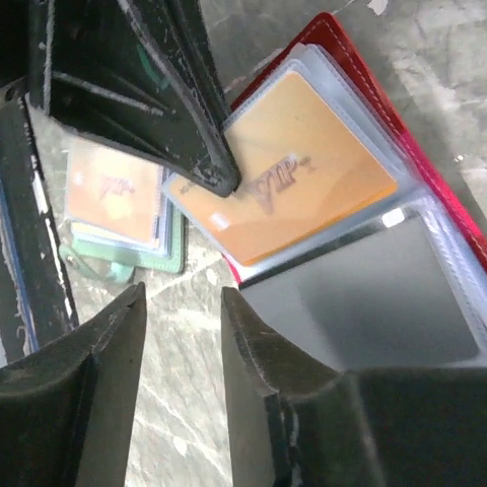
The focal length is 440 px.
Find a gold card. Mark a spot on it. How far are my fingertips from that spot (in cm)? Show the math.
Where the fingertips would meet: pixel (180, 296), depth ≈ 14.9 cm
Gold card: pixel (317, 177), depth ≈ 16.0 cm
Ahead = object depth − fingertip depth = 16.0 − 14.9 = 1.1 cm
Right of the fingertips ≈ 4.9 cm
Down from the fingertips ≈ -4.2 cm
Straight-line distance = √(ahead² + right² + down²) = √(1.1² + 4.9² + (-4.2)²) = 6.5 cm
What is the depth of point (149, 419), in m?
0.277
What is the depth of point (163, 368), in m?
0.265
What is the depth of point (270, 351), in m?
0.089
